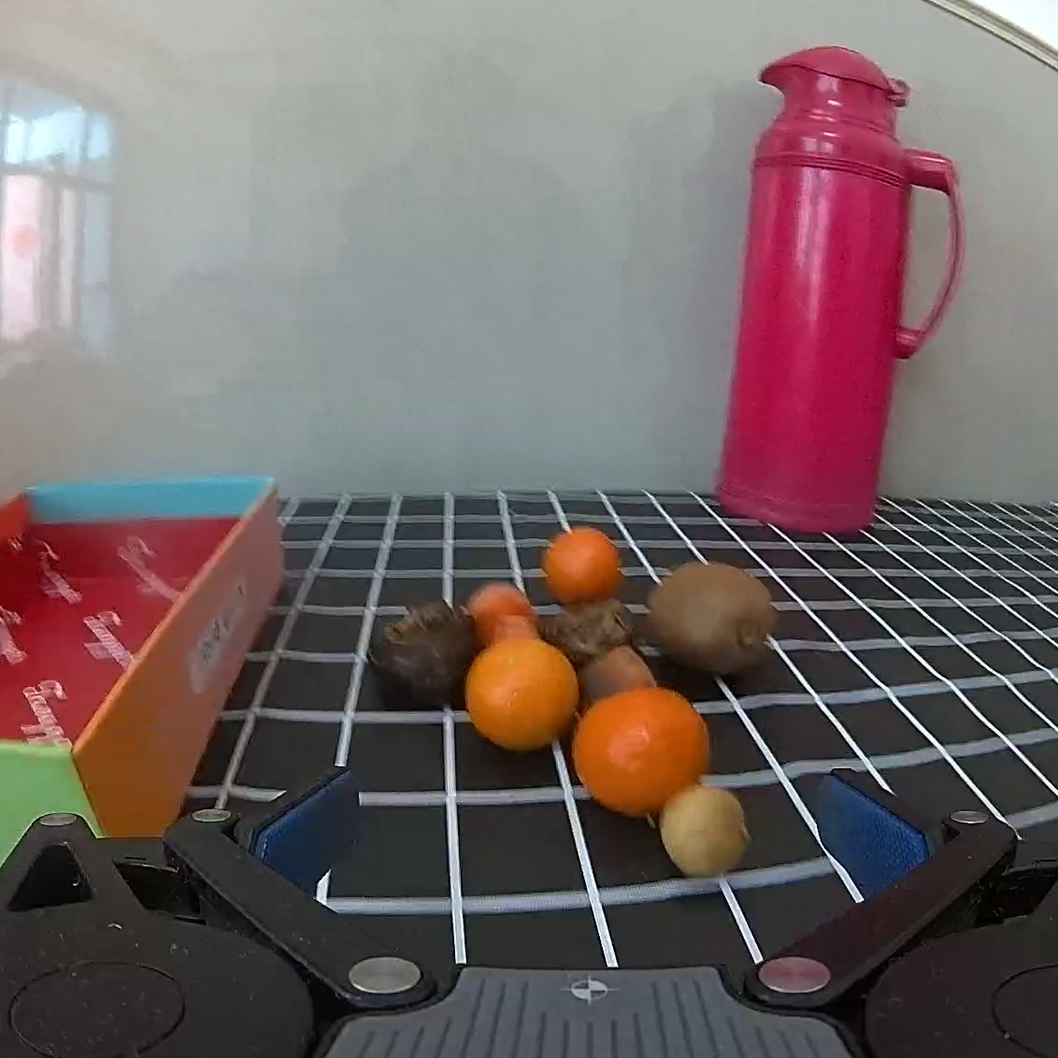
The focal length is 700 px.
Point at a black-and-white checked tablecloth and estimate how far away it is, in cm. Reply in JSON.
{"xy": [917, 635], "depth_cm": 36.9}
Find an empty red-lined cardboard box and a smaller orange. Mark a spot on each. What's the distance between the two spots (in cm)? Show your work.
Empty red-lined cardboard box: at (153, 701), depth ≈ 18.3 cm
Smaller orange: at (581, 564), depth ≈ 35.1 cm
Gap in the image plane ≈ 13.9 cm
Depth gap = 35.1 − 18.3 = 16.8 cm
Total distance = √(gap in the image plane² + depth gap²) = √(13.9² + 16.8²) = 21.8 cm
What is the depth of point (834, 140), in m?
0.40
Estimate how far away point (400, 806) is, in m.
0.22
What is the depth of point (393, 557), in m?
0.41
